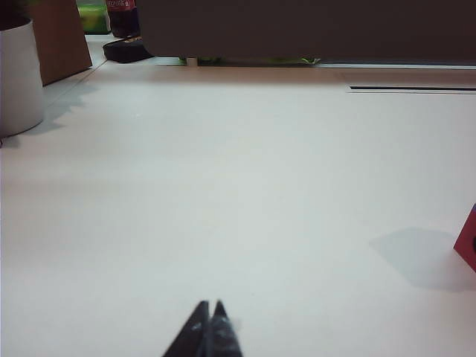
Prompt: What's the camera depth reading for the red block?
Response: 0.295 m

Prompt: Lateral offset, tool tip to the red block?
Response: 0.197 m to the right

